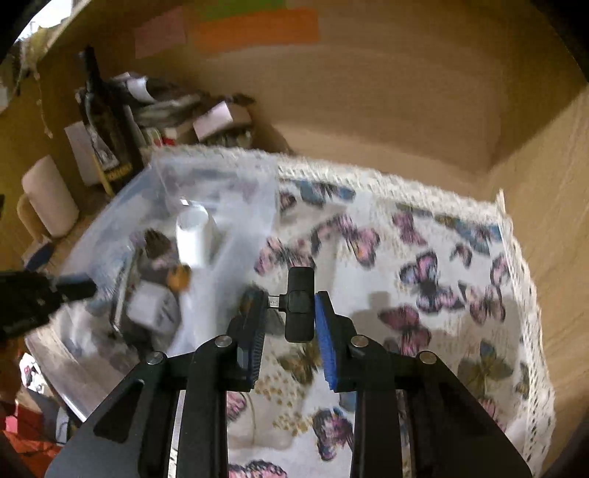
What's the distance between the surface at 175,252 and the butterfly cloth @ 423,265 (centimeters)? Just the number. 27.5
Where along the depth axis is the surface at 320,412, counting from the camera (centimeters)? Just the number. 13.2
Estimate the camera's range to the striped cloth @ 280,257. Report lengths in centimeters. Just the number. striped cloth not found
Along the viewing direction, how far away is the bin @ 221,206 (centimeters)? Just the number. 27.6
